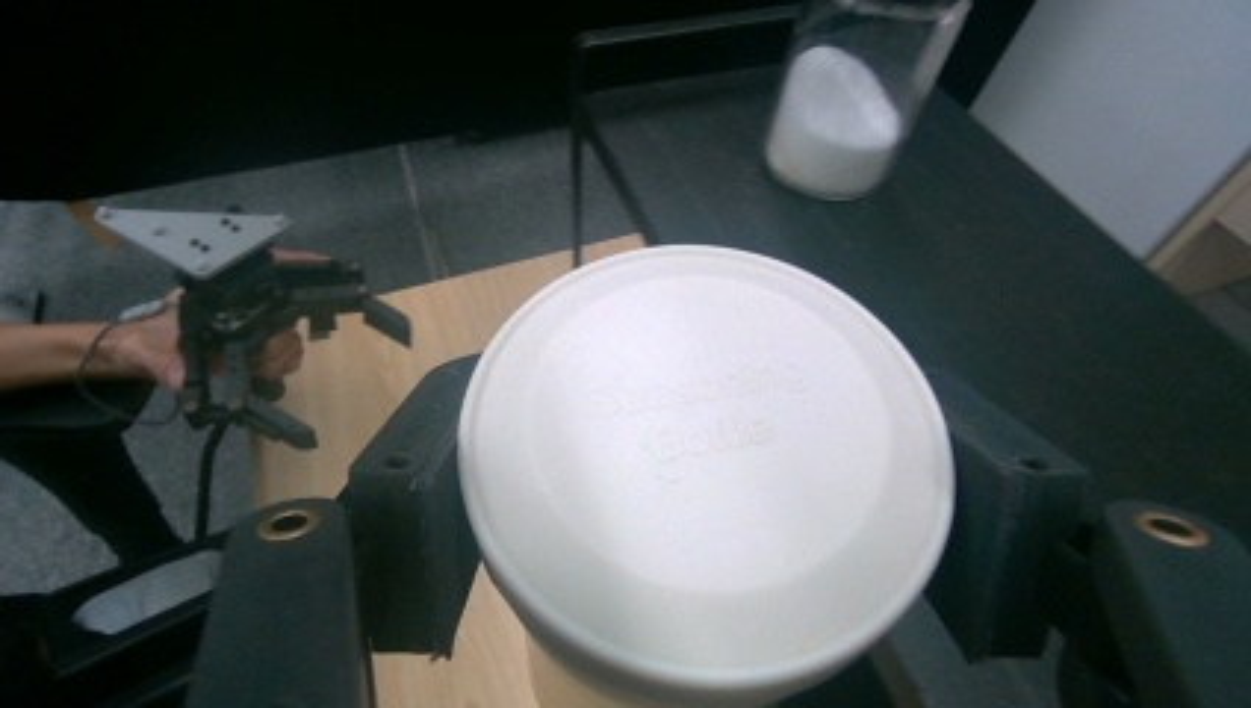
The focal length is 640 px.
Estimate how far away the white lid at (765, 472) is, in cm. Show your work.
Physical size ≈ 6.3 cm
Endpoints: (461, 472), (951, 472)
Size in the image = 951 - 461 = 490 px
Depth = focal length × physical size / size in the image = 640 × 6.3 / 490 = 8.2 cm
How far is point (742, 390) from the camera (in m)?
0.09
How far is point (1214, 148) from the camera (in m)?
1.11
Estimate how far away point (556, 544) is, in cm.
7.9
